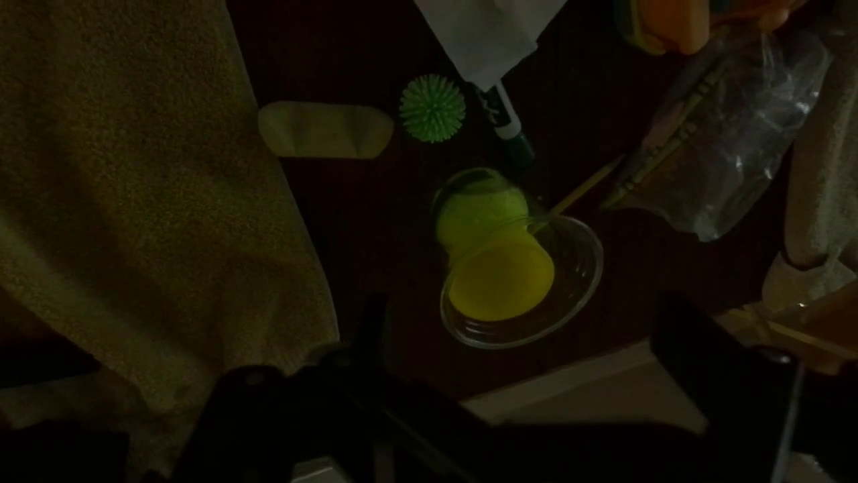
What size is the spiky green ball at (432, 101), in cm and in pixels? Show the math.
Physical size ≈ 3.8 cm
Edges: (432, 74), (432, 142)
Size in the image = 142 − 74 = 68 px
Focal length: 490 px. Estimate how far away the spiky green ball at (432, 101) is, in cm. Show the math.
Depth = focal length × physical size ÷ size in the image = 490 × 3.8 ÷ 68 = 27.4 cm
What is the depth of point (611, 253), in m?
0.44
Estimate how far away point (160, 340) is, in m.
0.34
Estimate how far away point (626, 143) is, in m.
0.36
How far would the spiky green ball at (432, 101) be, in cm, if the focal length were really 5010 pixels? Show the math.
Depth = focal length × physical size ÷ size in the image = 5010 × 3.8 ÷ 68 = 280.0 cm
